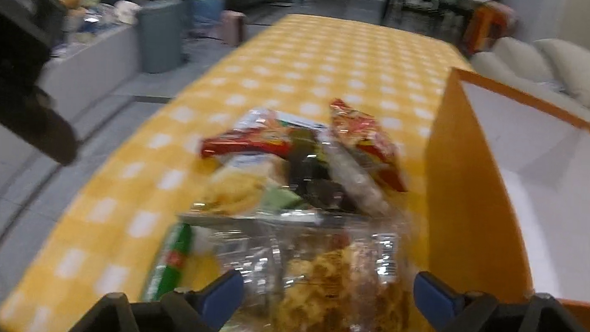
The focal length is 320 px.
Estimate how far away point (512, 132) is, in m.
0.35
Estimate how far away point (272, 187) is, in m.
0.22
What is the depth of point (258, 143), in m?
0.28
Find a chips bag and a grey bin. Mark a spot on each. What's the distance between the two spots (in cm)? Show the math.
Chips bag: pixel (356, 129), depth ≈ 29.5 cm
Grey bin: pixel (160, 19), depth ≈ 126.0 cm
Offset in the image plane ≈ 126.8 cm
Depth offset = 126.0 − 29.5 = 96.5 cm
Distance = √(offset in the image plane² + depth offset²) = √(126.8² + 96.5²) = 159.3 cm
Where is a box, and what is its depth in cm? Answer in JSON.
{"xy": [535, 206], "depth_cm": 33.4}
